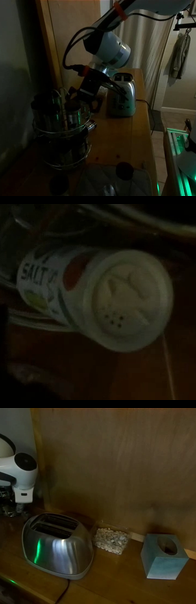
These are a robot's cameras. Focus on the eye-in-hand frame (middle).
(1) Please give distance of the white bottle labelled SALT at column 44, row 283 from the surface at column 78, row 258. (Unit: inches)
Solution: 1.0 inches
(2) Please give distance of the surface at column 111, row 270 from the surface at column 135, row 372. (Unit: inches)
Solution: 5.2 inches
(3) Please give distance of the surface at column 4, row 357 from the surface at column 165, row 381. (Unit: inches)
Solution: 7.3 inches
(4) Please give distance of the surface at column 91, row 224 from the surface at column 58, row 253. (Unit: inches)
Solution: 1.8 inches
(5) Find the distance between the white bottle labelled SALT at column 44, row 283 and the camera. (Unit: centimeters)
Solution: 20.1 centimeters
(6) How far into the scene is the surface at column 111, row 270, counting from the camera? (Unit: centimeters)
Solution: 17.0 centimeters
